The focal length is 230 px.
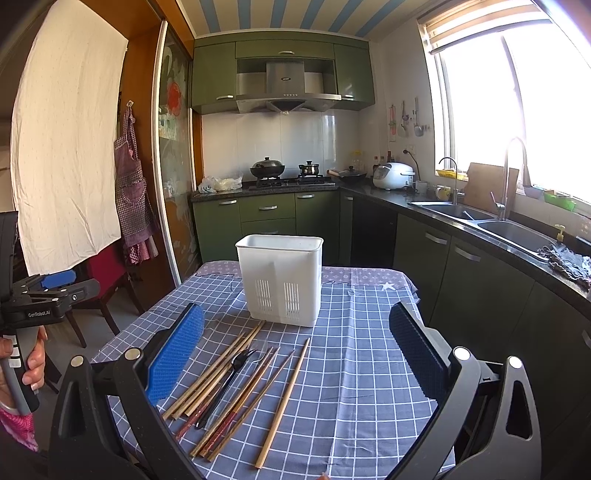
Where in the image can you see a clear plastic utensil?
[259,345]

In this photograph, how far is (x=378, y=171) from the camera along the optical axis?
164.1cm

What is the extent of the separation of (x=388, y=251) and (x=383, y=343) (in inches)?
38.85

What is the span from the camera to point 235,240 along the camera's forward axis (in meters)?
1.937

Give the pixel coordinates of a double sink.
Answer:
(491, 222)

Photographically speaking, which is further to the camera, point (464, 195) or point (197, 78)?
point (197, 78)

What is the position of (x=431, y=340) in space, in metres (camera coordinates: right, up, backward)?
(0.054, -0.038, -0.071)

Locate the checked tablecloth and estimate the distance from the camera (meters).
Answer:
(366, 369), 0.295 meters

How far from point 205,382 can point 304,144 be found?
235.8 cm

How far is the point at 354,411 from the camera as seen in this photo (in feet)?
0.747

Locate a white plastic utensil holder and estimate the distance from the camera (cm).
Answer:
(282, 279), 37.5 cm

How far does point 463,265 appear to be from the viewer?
25.93 inches

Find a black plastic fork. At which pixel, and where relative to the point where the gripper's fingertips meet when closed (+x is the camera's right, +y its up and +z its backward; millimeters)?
[231, 380], offset (-93, -166, -155)

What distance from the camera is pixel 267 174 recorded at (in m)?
1.961

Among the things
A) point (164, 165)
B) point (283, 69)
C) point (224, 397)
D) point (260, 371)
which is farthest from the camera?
point (283, 69)

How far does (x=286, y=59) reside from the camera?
162.8cm

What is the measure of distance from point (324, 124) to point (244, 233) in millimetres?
1448

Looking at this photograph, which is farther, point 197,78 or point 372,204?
point 197,78

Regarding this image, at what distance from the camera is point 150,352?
0.219 feet

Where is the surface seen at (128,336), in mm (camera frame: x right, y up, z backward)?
(-345, -194, -353)

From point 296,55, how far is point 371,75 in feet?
2.517

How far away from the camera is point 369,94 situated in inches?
70.80
